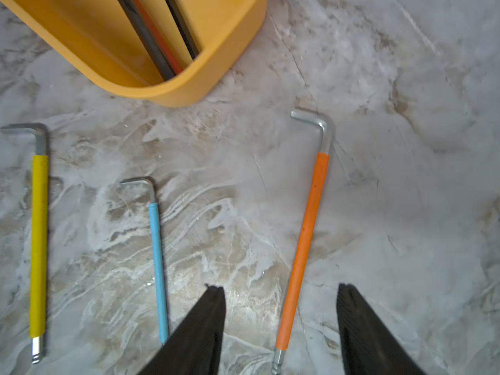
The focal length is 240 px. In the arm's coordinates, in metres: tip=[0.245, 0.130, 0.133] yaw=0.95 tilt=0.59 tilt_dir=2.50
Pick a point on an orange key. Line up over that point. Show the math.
Orange key: pixel (306, 234)
Where the gripper would land: (282, 241)
Gap right in the picture ≈ 0.021 m
Gap up in the picture ≈ 0.007 m
Picture right, in the arm's axes = (cos(yaw), sin(yaw)) = (cos(0.95), sin(0.95)) = (0.582, 0.813)
Picture up, in the arm's axes = (-sin(yaw), cos(yaw)) = (-0.813, 0.582)
Move = gap right × picture right + gap up × picture up = 0.021 × (0.582, 0.813) + 0.007 × (-0.813, 0.582) = (0.007, 0.021) m
Goal = tip + move = (0.245, 0.130) + (0.007, 0.021) = (0.252, 0.151) m
Length of the move = √(0.007² + 0.021²) = 0.022 m
Already lined up (within 0.02 m)? 0.022 ≥ 0.02, so no
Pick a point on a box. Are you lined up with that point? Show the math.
Box: pixel (227, 36)
Where the gripper would land: (282, 241)
Gap right in the picture ≈ -0.037 m
Gap up in the picture ≈ 0.134 m
Picture right, in the arm's axes = (cos(yaw), sin(yaw)) = (cos(0.95), sin(0.95)) = (0.582, 0.813)
Picture up, in the arm's axes = (-sin(yaw), cos(yaw)) = (-0.813, 0.582)
Move = gap right × picture right + gap up × picture up = -0.037 × (0.582, 0.813) + 0.134 × (-0.813, 0.582) = (-0.130, 0.048) m
Goal = tip + move = (0.245, 0.130) + (-0.130, 0.048) = (0.115, 0.178) m
Length of the move = √((-0.130)² + 0.048²) = 0.139 m
Lined up (within 0.02 m)? 0.139 ≥ 0.02, so no
